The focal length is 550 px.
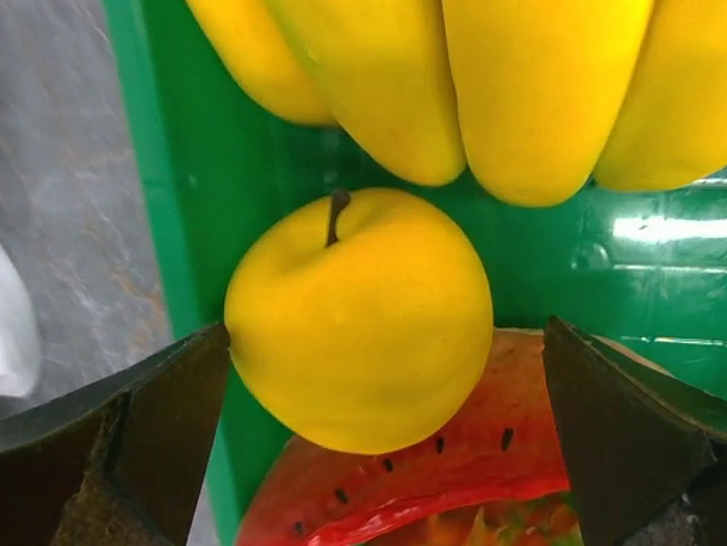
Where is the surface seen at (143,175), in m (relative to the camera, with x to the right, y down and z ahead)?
(-0.060, -0.027, 0.151)

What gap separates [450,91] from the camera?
116 millimetres

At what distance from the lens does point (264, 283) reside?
15.0cm

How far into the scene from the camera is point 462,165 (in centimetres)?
14.7

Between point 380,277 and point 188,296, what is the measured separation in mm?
59

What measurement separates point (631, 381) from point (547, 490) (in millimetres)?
68

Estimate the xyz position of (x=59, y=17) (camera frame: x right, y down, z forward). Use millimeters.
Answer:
(-114, -96, 209)

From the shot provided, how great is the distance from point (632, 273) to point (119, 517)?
0.17 meters

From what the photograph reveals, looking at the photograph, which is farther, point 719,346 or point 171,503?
point 719,346

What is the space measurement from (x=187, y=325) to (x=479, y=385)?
9.2cm

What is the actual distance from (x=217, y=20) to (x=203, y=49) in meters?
0.02

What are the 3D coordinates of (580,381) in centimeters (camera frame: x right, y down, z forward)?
(4.7, 2.3, 11.7)

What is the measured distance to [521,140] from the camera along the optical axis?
0.387ft

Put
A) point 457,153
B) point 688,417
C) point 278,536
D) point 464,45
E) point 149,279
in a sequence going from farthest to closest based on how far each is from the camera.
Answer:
point 149,279
point 278,536
point 457,153
point 464,45
point 688,417

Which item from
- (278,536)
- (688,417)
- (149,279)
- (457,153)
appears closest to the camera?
(688,417)

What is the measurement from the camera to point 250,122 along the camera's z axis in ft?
0.58

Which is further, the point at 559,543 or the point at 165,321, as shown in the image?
the point at 165,321

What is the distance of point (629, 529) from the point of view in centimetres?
9.4

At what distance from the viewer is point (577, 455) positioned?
119 mm

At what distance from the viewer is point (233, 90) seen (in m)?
0.17

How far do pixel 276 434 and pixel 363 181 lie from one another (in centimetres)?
9.9

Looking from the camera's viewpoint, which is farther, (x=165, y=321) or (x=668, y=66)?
(x=165, y=321)

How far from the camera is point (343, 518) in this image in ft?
0.55
